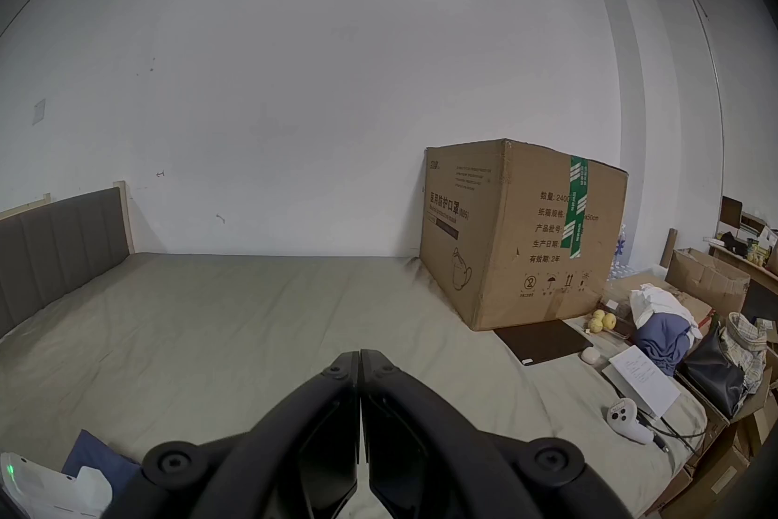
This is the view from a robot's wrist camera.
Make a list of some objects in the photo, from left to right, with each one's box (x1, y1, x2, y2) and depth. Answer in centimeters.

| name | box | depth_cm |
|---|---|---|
| large cardboard box | [420, 139, 628, 330] | 58.5 |
| dark brown flat board | [494, 320, 591, 366] | 57.8 |

